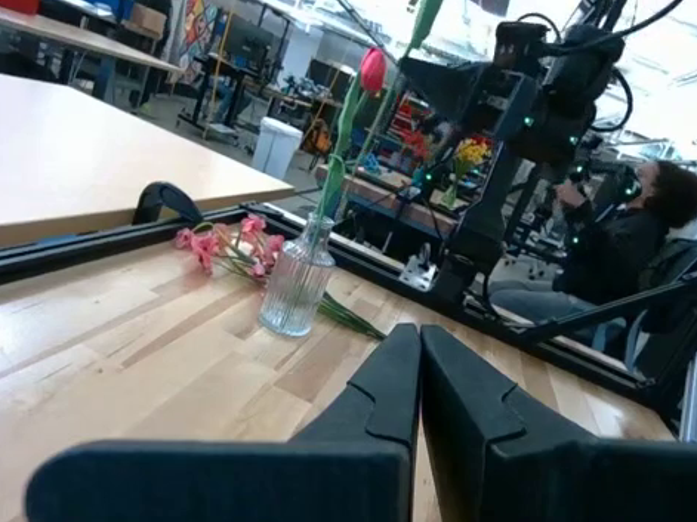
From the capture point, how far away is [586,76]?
0.466 m

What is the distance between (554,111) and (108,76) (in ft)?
11.475

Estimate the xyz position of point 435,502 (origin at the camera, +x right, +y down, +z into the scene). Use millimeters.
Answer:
(66, 182, 355)

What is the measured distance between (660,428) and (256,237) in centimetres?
62.0

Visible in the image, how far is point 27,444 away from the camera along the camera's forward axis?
28.2cm

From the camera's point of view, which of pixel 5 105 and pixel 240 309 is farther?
pixel 5 105

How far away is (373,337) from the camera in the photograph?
578 millimetres

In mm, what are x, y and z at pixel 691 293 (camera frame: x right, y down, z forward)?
(490, 47, 649)

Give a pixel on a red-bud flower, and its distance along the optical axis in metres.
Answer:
[372, 67], 0.441 metres

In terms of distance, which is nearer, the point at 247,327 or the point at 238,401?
the point at 238,401

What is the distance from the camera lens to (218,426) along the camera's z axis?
1.145ft

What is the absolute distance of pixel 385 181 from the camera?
6.786 ft

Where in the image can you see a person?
(635, 232)

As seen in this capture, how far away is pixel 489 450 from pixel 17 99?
3.893ft

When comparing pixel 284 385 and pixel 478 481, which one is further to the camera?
pixel 284 385

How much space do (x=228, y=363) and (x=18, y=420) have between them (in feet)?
0.524

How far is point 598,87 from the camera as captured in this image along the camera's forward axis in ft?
1.548

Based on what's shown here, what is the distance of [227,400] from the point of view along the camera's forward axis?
1.240ft

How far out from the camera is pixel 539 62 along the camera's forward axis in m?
0.458

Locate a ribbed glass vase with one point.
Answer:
[295, 287]
